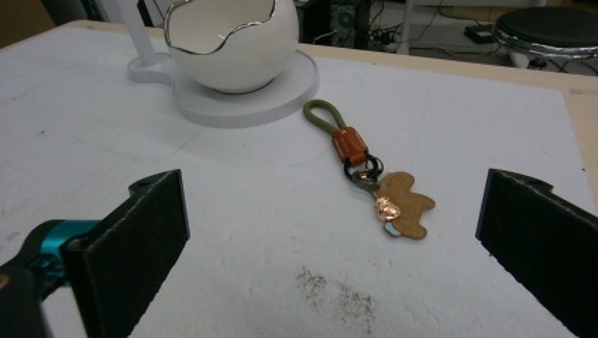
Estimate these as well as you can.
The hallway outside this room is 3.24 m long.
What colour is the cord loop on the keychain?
Olive green
Is it more than 10 inches from the camera to the tan bear charm located at x=405, y=203? Return JSON.
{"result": false}
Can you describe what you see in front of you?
A keychain with a brown charm lies on a white tabletop between two black gripper fingers, with a white bowl with a wavy silver rim standing behind it.
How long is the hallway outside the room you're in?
The hallway outside is 3.24 m long.
